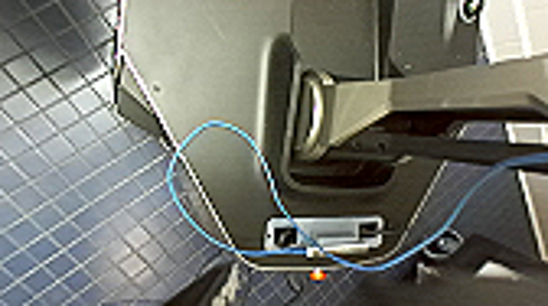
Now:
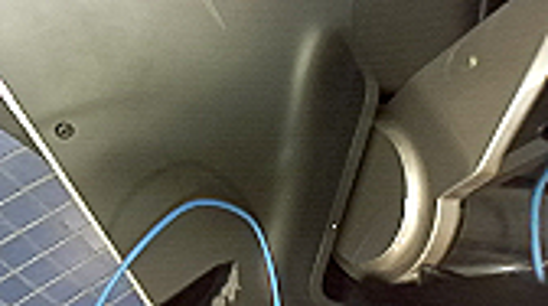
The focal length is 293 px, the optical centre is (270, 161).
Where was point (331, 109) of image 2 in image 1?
[281, 73]
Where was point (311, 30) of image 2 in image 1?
[268, 38]
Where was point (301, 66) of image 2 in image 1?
[265, 56]
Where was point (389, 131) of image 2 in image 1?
[308, 77]
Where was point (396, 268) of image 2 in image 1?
[317, 138]
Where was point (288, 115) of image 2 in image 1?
[261, 81]
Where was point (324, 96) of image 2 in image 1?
[278, 68]
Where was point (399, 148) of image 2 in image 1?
[312, 82]
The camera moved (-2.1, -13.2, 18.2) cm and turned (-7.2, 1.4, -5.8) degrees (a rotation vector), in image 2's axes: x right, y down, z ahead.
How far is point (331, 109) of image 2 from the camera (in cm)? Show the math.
Same point in image 1: (281, 73)
Lens distortion: small
Without the rotation = (281, 73) rotated by (7.2, -1.4, 5.8) degrees = (285, 33)
Shift in y = 33 − 109 = -76 px
Pixels from centre = 33 − 161 = -128 px
Depth = (focal length × move down − pixels from centre × move ahead) / shift = (293 × (-13.2) − (-128) × 18.2) / (-76) = (-3867.6 − (-2329.6)) / (-76) = -1538 / (-76) = 20.2 cm
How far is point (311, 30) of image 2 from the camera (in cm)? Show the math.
Same point in image 1: (268, 38)
Lens distortion: small
Without the rotation = (268, 38) rotated by (7.2, -1.4, 5.8) degrees = (276, -8)
Shift in y = -8 − 30 = -38 px
Pixels from centre = -8 − 161 = -169 px
Depth = (focal length × move down − pixels from centre × move ahead) / shift = (293 × (-13.2) − (-169) × 18.2) / (-38) = (-3867.6 − (-3075.8)) / (-38) = -791.8 / (-38) = 20.8 cm
